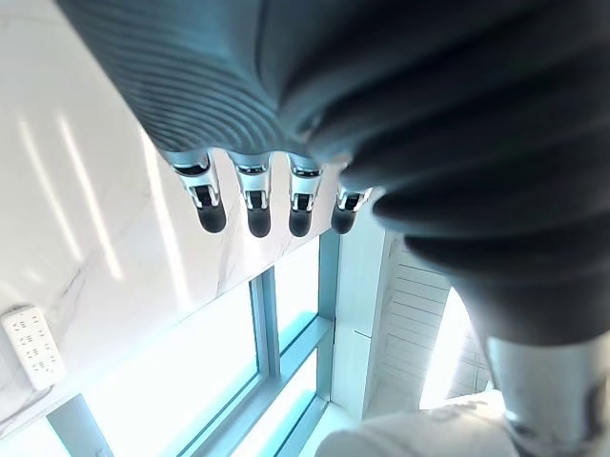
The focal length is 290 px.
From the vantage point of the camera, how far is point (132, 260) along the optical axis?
0.649 m

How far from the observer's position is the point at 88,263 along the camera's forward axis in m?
0.577

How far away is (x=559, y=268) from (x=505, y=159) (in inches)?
1.18

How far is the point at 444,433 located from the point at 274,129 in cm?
12.4

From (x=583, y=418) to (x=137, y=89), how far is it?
16.4 centimetres

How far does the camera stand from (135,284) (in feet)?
2.193

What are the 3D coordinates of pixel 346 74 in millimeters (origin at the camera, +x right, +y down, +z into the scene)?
(6, -30, 53)

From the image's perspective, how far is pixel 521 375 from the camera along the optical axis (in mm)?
90

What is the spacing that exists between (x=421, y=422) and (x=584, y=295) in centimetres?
8.0

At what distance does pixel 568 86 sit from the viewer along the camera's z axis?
48 millimetres

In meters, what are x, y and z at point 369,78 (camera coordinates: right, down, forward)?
(0.011, -0.029, 0.053)

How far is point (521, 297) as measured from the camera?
71 mm

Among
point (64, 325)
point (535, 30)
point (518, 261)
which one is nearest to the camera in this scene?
point (535, 30)

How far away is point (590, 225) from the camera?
0.201 ft

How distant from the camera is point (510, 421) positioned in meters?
0.104

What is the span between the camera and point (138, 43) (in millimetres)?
59

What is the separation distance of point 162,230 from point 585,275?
0.752 metres

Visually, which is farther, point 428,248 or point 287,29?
point 428,248

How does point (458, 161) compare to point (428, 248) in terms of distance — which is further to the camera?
point (428, 248)

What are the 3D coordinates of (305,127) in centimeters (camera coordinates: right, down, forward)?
(-0.1, -2.7, 7.1)

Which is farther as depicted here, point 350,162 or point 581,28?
point 350,162

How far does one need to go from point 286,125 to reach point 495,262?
0.060 metres

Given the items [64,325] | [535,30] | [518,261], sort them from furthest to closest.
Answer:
[64,325], [518,261], [535,30]
